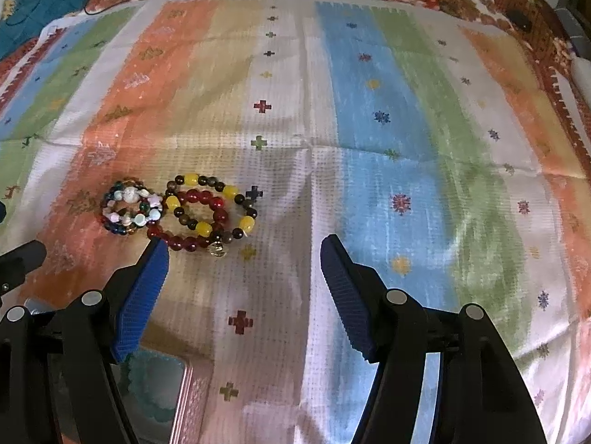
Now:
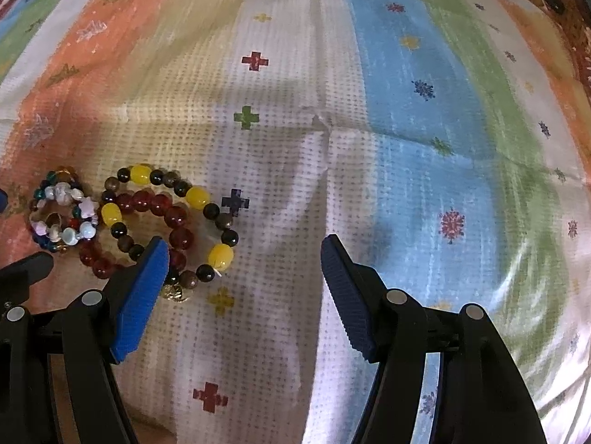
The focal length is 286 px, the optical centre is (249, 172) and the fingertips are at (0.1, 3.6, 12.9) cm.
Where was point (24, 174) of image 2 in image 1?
[92, 184]
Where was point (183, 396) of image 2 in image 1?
[220, 324]
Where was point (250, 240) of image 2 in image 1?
[264, 215]
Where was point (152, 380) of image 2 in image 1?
[199, 315]
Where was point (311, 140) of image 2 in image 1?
[300, 154]
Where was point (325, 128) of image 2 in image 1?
[308, 147]
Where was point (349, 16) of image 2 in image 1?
[328, 69]
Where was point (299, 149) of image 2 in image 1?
[293, 160]
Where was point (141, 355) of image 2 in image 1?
[191, 296]
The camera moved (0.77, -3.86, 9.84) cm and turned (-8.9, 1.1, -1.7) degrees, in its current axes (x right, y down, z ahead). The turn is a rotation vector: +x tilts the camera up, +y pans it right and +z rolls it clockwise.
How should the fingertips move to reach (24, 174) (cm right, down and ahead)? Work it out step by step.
Match in image 1: (92, 184)
Lens distortion: too large to triangulate
Depth ≈ 18.4 cm
Right of the camera ≈ -18.8 cm
Down from the camera ≈ 0.2 cm
From the fingertips = (right, down, depth) - fingertips = (-18.8, 0.2, 18.4) - (0.1, 3.6, 12.9) = (-18.9, -3.4, 5.5) cm
Would the fingertips close on that exact spot? no
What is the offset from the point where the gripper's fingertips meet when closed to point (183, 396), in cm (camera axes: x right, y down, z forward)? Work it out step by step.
Match in image 1: (220, 324)
Lens distortion: too large to triangulate
Depth ≈ 12.0 cm
Right of the camera ≈ -3.7 cm
Down from the camera ≈ 12.5 cm
From the fingertips = (right, down, depth) - fingertips = (-3.7, 12.5, 12.0) - (0.1, 3.6, 12.9) = (-3.8, 8.9, -0.9) cm
Would the fingertips close on that exact spot? no
